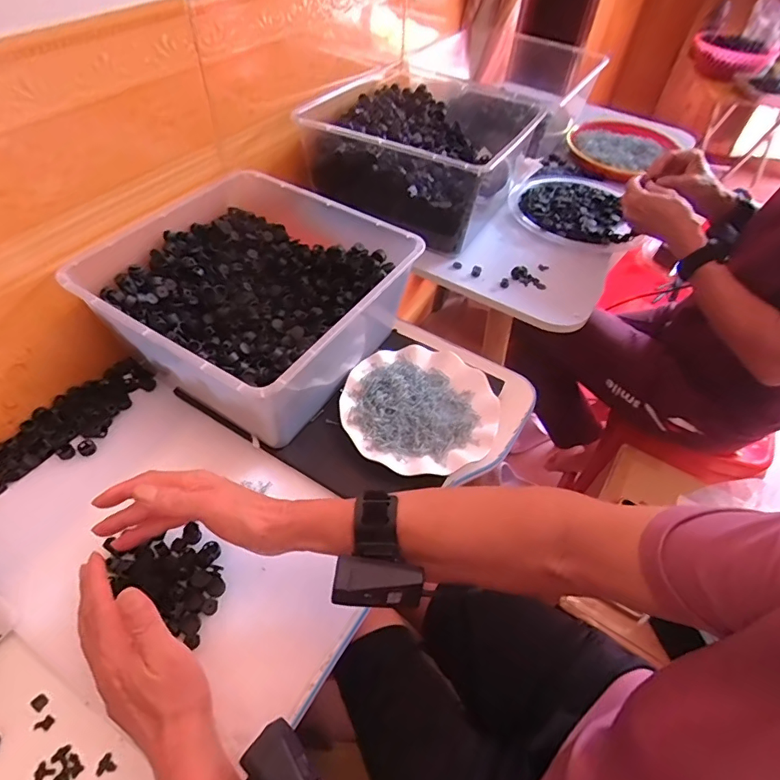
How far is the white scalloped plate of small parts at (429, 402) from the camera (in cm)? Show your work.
Edges: (339, 410), (500, 410)
Physical size ≈ 19.5 cm
Apparent size = 500 - 339 = 161 px
Focal length ≈ 480 px
Distance = focal length * physical size / apparent size = 480 * 19.5 / 161 = 58.1 cm
